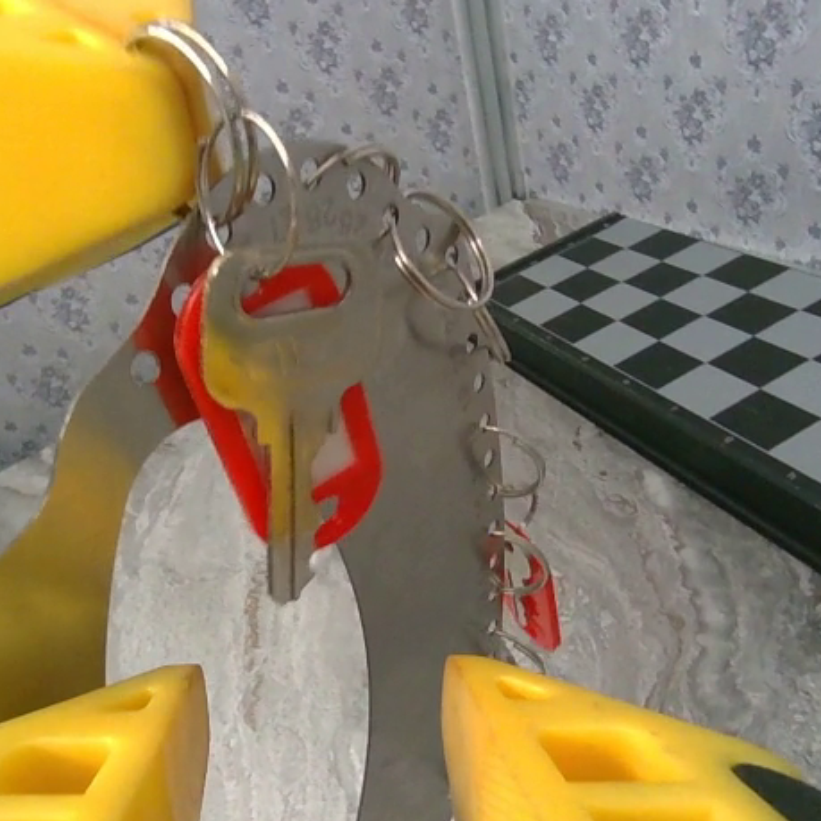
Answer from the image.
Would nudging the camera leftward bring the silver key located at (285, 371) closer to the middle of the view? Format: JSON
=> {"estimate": "yes"}
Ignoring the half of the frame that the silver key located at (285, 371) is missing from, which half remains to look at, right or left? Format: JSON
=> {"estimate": "left"}
